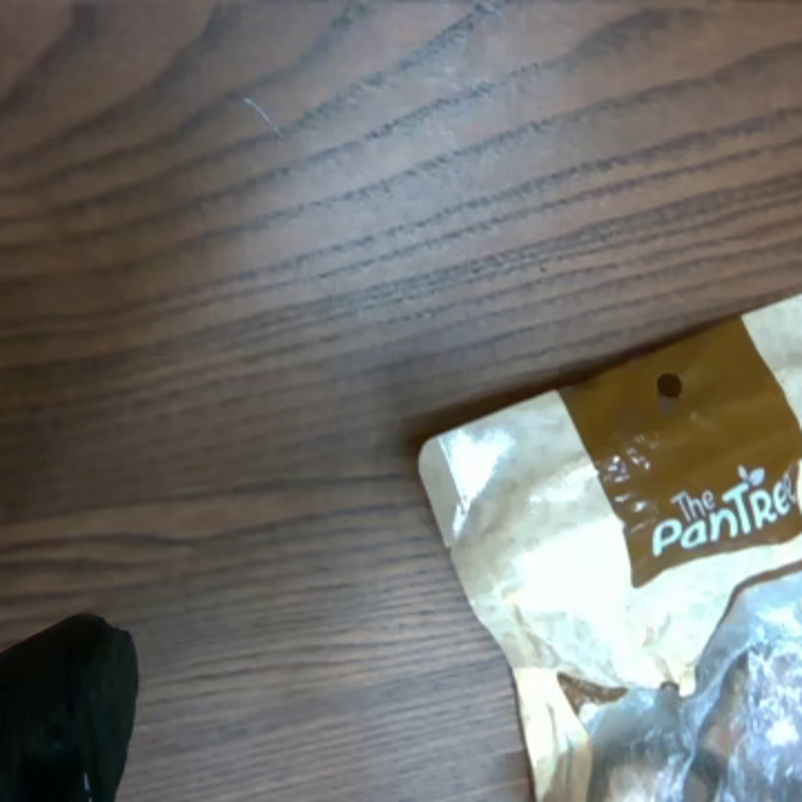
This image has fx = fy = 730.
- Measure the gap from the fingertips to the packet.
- 10.7 centimeters
